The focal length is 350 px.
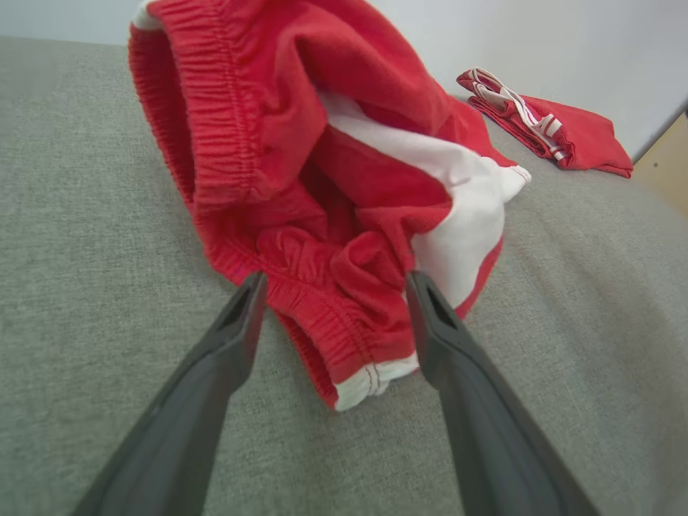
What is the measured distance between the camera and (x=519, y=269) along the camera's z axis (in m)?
0.247

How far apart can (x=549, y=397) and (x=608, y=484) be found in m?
0.045

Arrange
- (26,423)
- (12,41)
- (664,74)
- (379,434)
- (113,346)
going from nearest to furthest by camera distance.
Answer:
(26,423) → (113,346) → (379,434) → (12,41) → (664,74)

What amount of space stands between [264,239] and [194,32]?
0.263 feet

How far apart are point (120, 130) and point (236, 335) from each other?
6.83 inches

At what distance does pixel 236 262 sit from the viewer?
0.482 ft

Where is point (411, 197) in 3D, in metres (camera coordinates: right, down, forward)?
(0.027, -0.025, 0.144)

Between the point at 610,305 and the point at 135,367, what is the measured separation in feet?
1.007

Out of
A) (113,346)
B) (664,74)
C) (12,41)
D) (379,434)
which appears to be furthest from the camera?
(664,74)

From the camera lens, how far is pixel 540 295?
237 mm

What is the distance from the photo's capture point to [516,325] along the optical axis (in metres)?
0.209

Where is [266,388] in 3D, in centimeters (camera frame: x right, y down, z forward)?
(-3.0, 4.9, 13.3)

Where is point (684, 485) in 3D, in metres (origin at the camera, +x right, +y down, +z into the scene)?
(0.182, 0.122, 0.185)

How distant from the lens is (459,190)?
12.6 cm

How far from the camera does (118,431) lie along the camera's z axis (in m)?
0.107

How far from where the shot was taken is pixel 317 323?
0.131 meters

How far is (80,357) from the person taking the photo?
0.114 meters

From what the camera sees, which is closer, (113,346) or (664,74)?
(113,346)

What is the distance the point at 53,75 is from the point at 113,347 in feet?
0.670

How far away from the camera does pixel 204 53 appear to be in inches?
4.08

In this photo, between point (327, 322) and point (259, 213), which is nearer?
point (327, 322)

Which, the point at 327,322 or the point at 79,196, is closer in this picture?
the point at 327,322

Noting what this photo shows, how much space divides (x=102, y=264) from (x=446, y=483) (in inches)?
6.39
